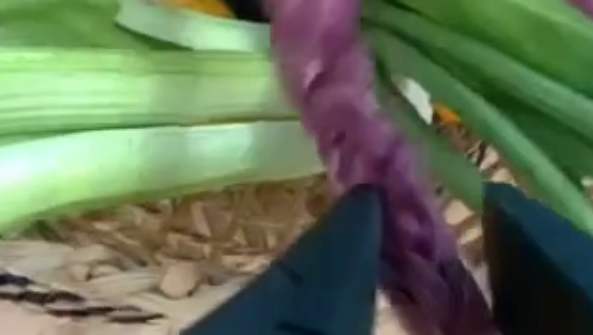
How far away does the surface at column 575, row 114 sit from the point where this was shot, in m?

The surface at column 575, row 114 sits about 0.138m away.

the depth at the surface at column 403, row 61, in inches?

It's 5.9in away.

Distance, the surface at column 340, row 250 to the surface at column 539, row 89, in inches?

roughly 3.4in

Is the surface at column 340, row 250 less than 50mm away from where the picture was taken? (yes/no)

No.

